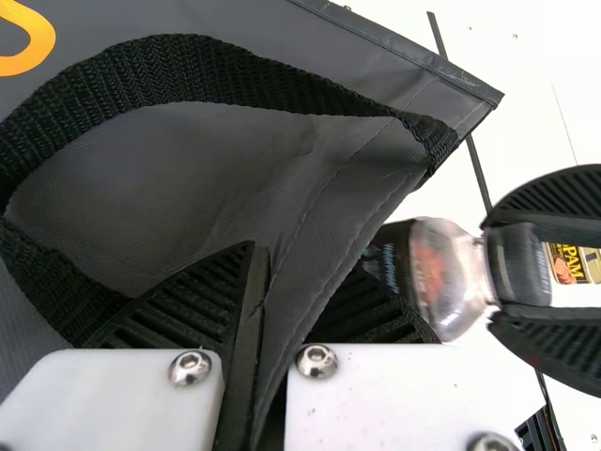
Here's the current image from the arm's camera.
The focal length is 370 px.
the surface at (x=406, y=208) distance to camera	45.8 centimetres.
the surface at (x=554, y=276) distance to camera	57.9 centimetres.
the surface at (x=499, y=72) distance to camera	62.5 centimetres.
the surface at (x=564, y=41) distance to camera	68.2 centimetres.
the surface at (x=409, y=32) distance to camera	53.0 centimetres.
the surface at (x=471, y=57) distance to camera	59.4 centimetres.
